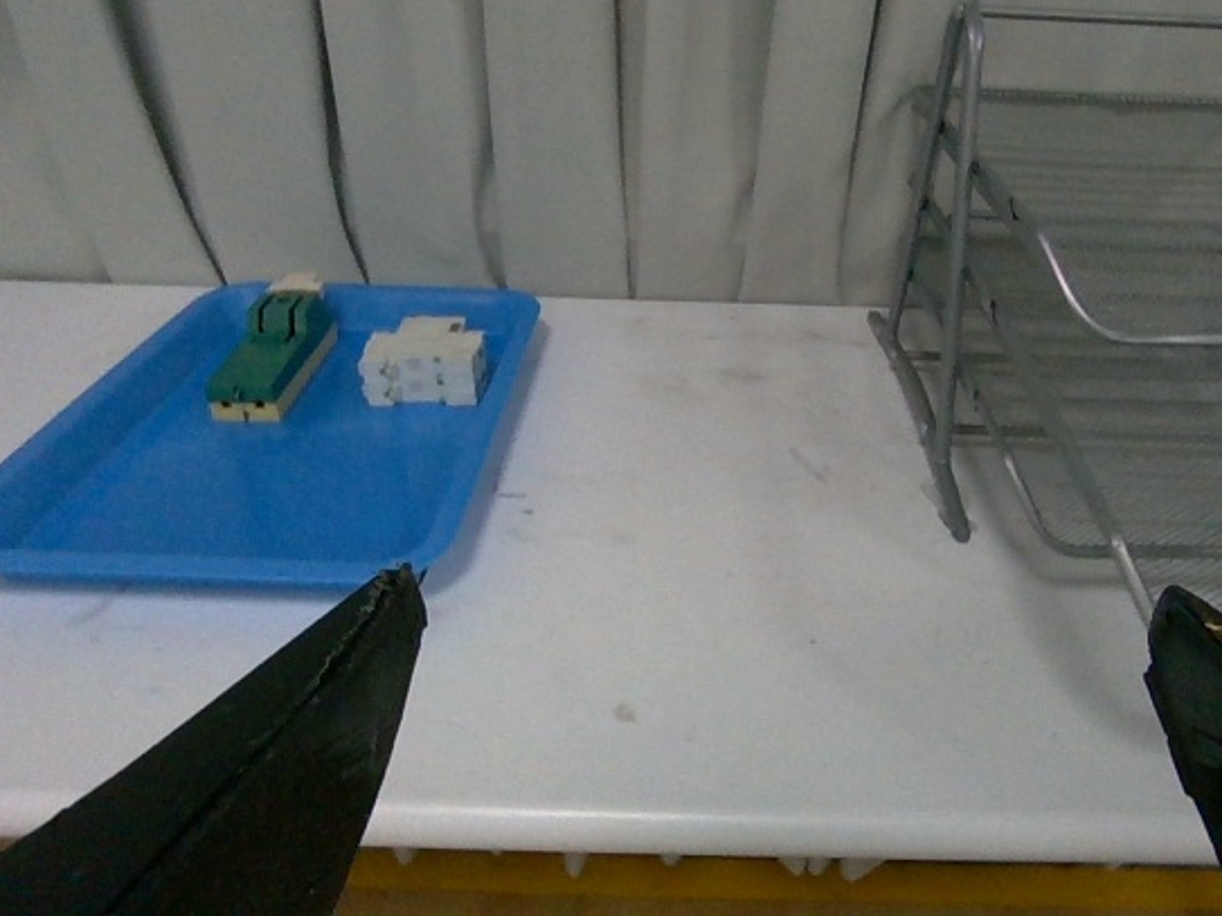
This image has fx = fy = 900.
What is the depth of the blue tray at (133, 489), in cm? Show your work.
Real size: about 27.4 cm
Opposite edges: (43, 428), (493, 441)
Size in pixels = sqrt((493 - 43)^2 + (441 - 428)^2) = 450 px
Distance from the camera = focal length * real size / size in pixels = 900 * 27.4 / 450 = 54.8 cm
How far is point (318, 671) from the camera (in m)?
0.08
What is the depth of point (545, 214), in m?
0.73
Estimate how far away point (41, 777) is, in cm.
37.4
